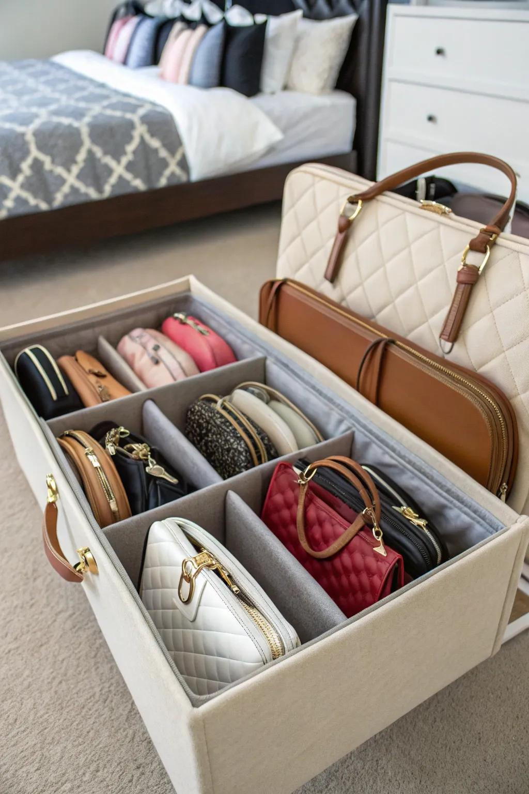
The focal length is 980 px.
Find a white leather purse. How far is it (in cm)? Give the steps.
Position in the image: (207, 607)
Opposite edges: (152, 525), (252, 671)
Size in pixels = sqrt((252 - 152)^2 + (671 - 525)^2) = 177 px
Actual size: about 17.9 cm
Distance from the camera = focal length * actual size / size in pixels = 980 * 17.9 / 177 = 99.1 cm
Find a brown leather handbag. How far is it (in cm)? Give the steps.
Position in the image: (402, 381)
Opposite edges: (264, 286), (516, 460)
Size in pixels = sqrt((516 - 264)^2 + (460 - 286)^2) = 306 px
Actual size: about 39.2 cm
Distance from the camera = focal length * actual size / size in pixels = 980 * 39.2 / 306 = 125.5 cm
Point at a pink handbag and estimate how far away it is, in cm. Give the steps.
Position in the image: (155, 357)
Opposite edges: (120, 340), (198, 374)
Size in pixels = sqrt((198 - 120)^2 + (374 - 340)^2) = 85 px
Actual size: about 12.5 cm
Distance from the camera = focal length * actual size / size in pixels = 980 * 12.5 / 85 = 144.1 cm
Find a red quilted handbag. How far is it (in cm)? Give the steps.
Position in the image: (334, 535)
Opposite edges: (278, 463), (383, 597)
Size in pixels = sqrt((383 - 278)^2 + (597 - 463)^2) = 170 px
Actual size: about 18.6 cm
Distance from the camera = focal length * actual size / size in pixels = 980 * 18.6 / 170 = 107.2 cm
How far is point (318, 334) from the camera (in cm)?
140.3
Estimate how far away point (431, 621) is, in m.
0.99
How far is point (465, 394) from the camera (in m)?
1.17
